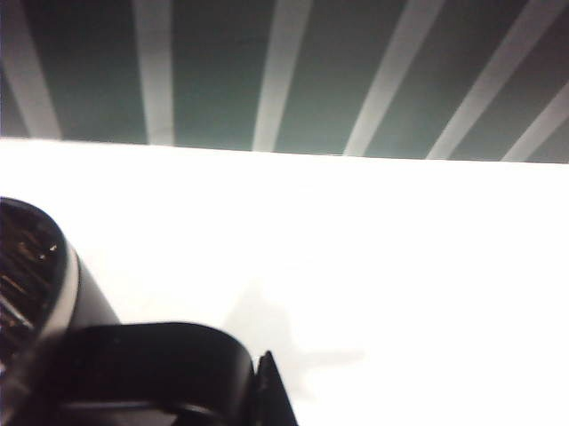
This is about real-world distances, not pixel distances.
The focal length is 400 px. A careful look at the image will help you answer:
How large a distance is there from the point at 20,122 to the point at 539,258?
44.8 cm

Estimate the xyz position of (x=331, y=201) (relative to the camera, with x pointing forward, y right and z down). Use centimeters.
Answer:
(36.7, 3.8, -1.0)

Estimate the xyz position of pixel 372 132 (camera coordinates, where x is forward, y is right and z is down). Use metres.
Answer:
(0.322, 0.066, -0.063)

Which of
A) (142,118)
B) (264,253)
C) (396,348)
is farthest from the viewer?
(264,253)

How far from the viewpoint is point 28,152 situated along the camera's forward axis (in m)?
0.29

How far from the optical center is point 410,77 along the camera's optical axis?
282 mm

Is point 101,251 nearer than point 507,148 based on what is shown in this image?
Yes

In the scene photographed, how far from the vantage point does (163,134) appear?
0.29 metres

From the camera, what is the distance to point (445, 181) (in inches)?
14.27

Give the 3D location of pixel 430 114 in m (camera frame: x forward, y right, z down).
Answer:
(0.314, 0.109, -0.075)

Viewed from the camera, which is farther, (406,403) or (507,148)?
(507,148)

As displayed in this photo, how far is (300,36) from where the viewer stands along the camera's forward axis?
0.25 meters

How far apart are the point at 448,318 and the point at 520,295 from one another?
8.0 centimetres

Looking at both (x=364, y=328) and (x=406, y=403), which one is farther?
(x=364, y=328)

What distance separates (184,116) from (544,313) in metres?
0.34

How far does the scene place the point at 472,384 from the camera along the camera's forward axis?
304mm

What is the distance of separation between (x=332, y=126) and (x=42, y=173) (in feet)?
0.72

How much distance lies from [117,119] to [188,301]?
5.51 inches

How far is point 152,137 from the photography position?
0.972 ft

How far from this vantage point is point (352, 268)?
34.5 cm

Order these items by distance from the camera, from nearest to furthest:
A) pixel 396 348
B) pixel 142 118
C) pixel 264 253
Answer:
pixel 142 118, pixel 396 348, pixel 264 253

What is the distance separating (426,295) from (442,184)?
0.332ft

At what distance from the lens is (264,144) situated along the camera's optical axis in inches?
12.46
